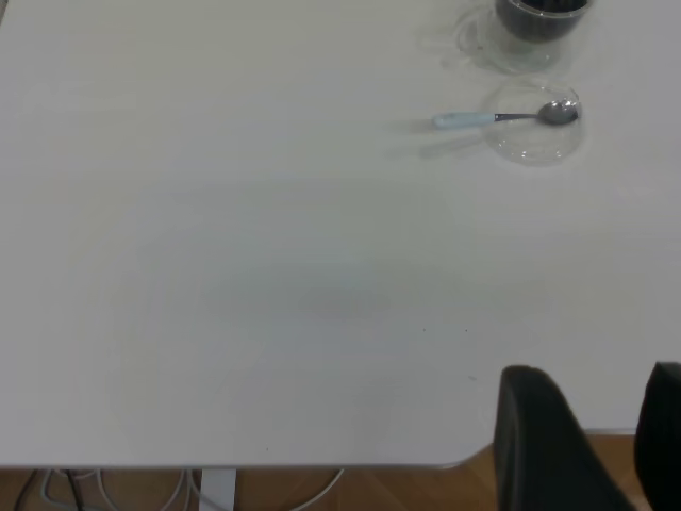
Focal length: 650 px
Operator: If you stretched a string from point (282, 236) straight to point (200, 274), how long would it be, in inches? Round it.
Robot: Around 3 in
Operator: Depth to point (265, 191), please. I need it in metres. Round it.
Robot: Around 0.53 m
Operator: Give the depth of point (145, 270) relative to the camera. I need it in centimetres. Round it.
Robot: Around 50 cm
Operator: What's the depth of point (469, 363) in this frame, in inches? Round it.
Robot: Around 19 in
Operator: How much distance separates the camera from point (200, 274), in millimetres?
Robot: Around 501 mm
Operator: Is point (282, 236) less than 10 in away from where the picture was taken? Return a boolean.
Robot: False
